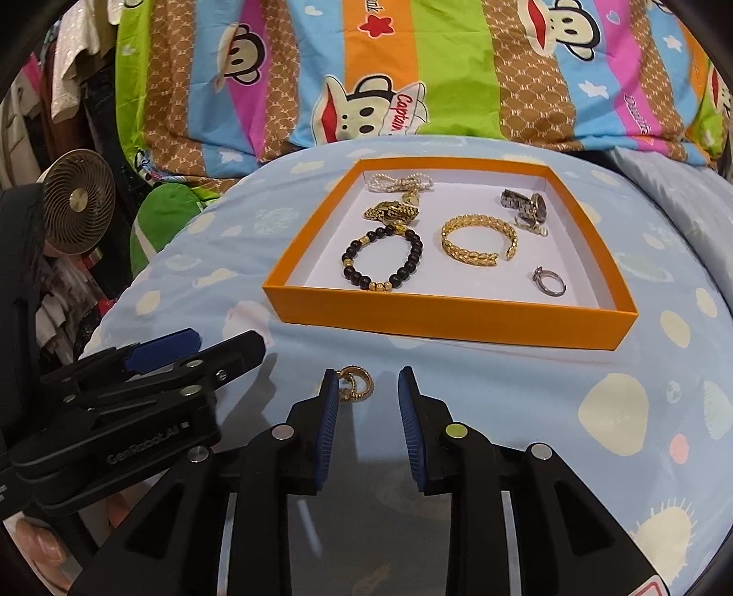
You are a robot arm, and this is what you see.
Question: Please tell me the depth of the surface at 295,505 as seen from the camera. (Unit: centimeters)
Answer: About 10.0 cm.

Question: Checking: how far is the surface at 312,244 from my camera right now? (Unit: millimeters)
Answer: About 200 mm.

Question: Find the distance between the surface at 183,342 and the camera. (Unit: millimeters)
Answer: About 160 mm.

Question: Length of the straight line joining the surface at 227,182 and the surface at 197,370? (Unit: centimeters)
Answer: About 58.0 cm.

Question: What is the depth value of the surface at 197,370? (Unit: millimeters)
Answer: About 96 mm.

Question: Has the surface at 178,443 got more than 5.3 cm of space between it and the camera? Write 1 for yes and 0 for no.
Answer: 1

